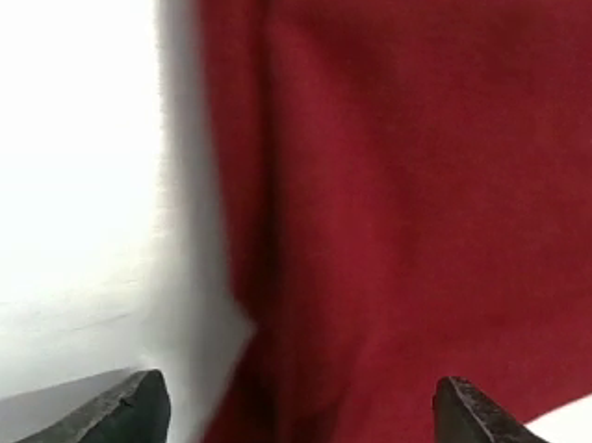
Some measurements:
I'm wondering how far the point at (193, 392) is from the point at (591, 217). Report lengths in inches. Format: JSON
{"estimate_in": 4.4}
What's the camera depth reading for the point at (535, 393) (inches)? Format: JSON
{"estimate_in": 8.7}
What distance is the point at (84, 282) from the camera at (inches)? Format: JSON
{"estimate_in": 5.4}
